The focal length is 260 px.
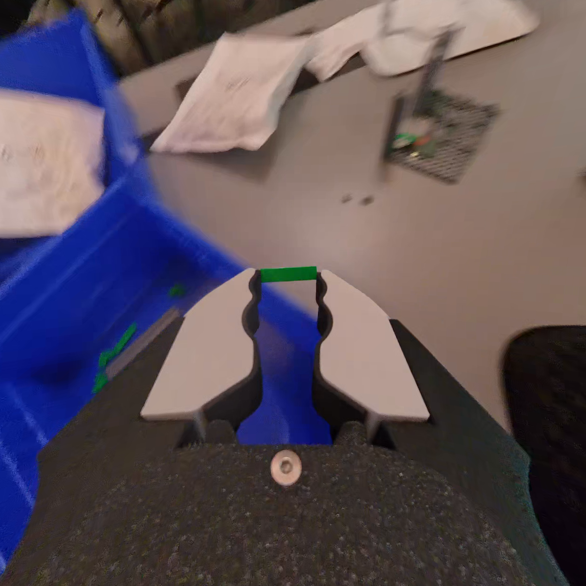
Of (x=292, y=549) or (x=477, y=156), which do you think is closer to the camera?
(x=292, y=549)

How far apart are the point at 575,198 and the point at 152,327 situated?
0.480 meters

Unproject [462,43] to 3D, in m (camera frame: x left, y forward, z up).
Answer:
(-0.243, 0.368, 0.359)

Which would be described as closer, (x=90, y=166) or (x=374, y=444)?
(x=374, y=444)

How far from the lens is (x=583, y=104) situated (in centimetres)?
31.5

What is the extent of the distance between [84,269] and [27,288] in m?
0.041

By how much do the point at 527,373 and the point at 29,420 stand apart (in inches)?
16.68

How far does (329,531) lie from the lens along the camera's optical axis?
0.042m

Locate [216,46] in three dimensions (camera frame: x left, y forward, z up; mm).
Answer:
(130, 423, 412)

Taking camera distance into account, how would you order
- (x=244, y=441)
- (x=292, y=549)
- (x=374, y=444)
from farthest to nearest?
(x=244, y=441) → (x=374, y=444) → (x=292, y=549)

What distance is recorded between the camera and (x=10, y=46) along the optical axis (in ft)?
1.066

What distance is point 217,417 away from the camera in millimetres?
65

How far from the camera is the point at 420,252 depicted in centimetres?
28.0

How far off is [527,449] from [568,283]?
164 millimetres

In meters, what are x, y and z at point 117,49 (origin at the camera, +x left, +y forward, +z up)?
(1.198, 1.707, 1.653)

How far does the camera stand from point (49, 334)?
24.6 centimetres

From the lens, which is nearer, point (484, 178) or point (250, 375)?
point (250, 375)

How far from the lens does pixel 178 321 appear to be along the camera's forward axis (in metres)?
0.090

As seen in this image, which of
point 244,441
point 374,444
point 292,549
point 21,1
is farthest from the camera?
point 21,1

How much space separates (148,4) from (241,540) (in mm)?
2981

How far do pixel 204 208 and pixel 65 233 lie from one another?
0.155 metres

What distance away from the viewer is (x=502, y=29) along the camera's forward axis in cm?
36.8

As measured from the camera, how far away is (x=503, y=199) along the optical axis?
28.8cm
